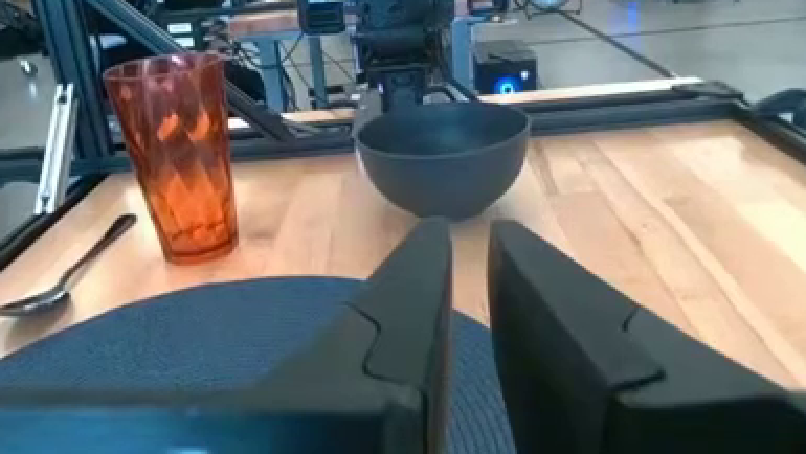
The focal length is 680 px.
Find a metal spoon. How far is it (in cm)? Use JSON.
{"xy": [36, 304], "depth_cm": 49.3}
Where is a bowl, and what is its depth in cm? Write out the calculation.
Position in the image: (455, 160)
Opposite edges: (363, 161), (522, 161)
Size in pixels = 522 - 363 = 159 px
Real size ≈ 12.9 cm
Distance = focal length × real size / size in pixels = 680 × 12.9 / 159 = 55.2 cm
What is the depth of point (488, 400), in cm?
36.2
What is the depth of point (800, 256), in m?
0.471
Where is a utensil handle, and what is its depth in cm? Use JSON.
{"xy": [124, 220], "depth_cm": 63.0}
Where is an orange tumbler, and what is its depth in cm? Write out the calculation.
Position in the image: (166, 88)
Opposite edges: (160, 58), (201, 261)
Size in pixels = √((201 - 160)² + (261 - 58)²) = 207 px
Real size ≈ 17.1 cm
Distance = focal length × real size / size in pixels = 680 × 17.1 / 207 = 56.2 cm
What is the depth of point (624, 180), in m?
0.618
